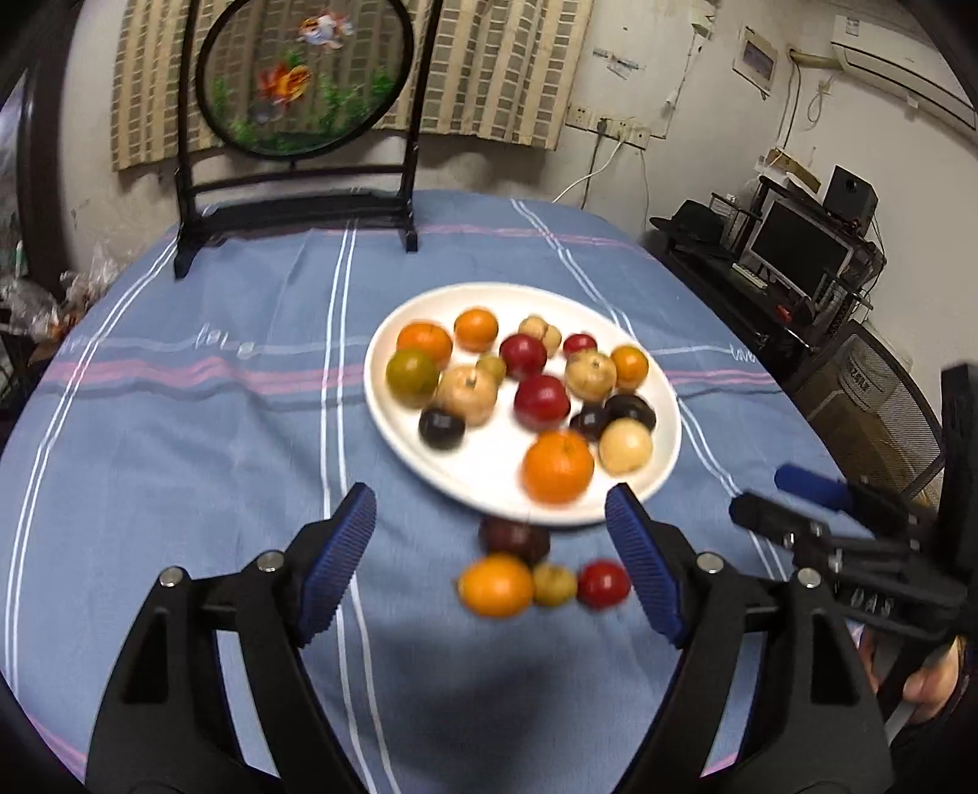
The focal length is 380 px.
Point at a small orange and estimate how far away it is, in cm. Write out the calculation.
Pixel: (558, 464)
Edges: (522, 467), (594, 467)
Span in pixels = 594 − 522 = 72 px
Real span ≈ 4.5 cm
Depth = focal length × real span / span in pixels = 380 × 4.5 / 72 = 23.8 cm
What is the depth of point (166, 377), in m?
0.238
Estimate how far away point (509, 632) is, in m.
0.175
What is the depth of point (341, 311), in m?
0.351
